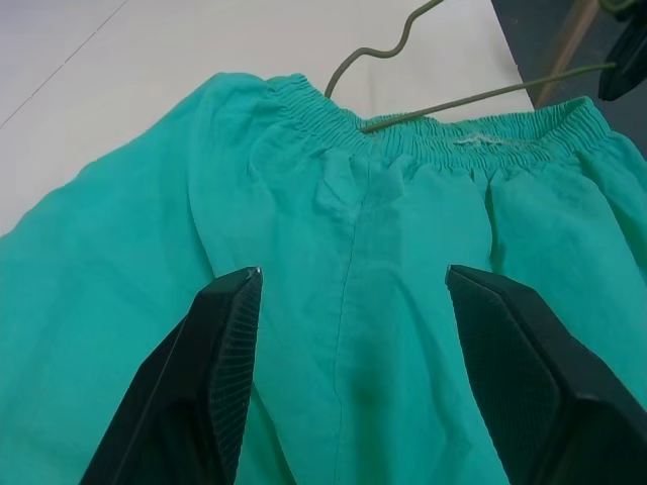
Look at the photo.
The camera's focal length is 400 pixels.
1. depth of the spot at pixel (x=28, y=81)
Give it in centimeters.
29.1 cm.
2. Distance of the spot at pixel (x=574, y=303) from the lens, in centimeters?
I'd say 17.1 cm.
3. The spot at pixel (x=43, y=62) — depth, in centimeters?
Somewhere near 30.9 cm.
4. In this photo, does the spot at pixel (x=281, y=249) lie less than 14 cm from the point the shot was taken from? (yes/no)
No
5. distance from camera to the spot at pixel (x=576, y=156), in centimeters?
Approximately 23.8 cm.
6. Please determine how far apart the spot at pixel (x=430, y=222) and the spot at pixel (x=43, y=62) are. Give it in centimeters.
The distance is about 32.5 cm.
